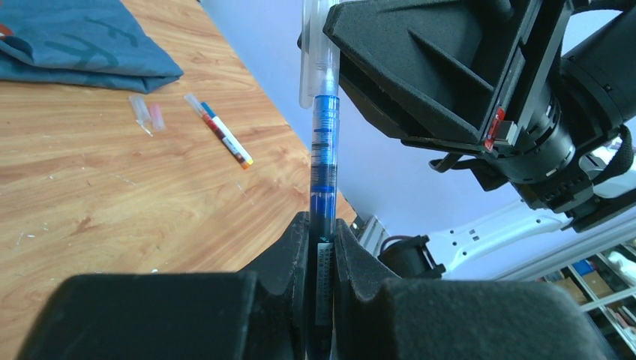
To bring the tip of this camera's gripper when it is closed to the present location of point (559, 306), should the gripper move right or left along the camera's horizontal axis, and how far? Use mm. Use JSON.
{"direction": "right", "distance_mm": 25}

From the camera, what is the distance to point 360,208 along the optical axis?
830 millimetres

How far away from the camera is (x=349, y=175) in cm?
81.7

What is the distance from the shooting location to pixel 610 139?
21.0cm

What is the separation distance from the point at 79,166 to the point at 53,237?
3.08 inches

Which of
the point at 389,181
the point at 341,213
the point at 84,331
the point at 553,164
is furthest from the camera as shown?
the point at 389,181

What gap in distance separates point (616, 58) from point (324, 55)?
17.9 centimetres

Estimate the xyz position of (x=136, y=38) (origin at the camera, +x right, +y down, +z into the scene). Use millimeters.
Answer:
(-241, -186, 413)

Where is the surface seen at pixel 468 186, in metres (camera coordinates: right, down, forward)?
(0.329, 0.007, 0.735)

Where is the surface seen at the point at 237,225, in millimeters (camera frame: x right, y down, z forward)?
(-114, 55, 426)

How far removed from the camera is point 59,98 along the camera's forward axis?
0.327m

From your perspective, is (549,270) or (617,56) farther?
(549,270)

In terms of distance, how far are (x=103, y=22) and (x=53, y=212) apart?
25.6 cm

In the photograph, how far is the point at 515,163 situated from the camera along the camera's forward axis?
8.26 inches

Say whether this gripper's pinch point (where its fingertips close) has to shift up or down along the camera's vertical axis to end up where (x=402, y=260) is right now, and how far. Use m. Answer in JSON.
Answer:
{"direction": "down", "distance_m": 0.092}

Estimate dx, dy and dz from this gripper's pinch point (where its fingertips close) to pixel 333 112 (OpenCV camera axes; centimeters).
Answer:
(0.4, -4.4, -3.1)

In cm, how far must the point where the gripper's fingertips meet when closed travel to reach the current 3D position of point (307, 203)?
44.9

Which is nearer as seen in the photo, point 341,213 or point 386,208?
point 341,213

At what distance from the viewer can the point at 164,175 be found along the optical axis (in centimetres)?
37.8

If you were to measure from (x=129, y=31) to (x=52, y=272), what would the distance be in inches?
12.52

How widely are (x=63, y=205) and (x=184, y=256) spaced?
114 millimetres

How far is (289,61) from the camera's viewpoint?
0.795 m

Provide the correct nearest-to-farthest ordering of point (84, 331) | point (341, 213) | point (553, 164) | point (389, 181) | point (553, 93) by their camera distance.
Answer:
point (84, 331) → point (553, 93) → point (553, 164) → point (341, 213) → point (389, 181)

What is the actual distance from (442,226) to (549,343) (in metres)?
0.795

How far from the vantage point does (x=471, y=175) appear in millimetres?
726

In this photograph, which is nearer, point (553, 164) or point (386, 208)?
point (553, 164)

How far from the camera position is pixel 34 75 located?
304 mm
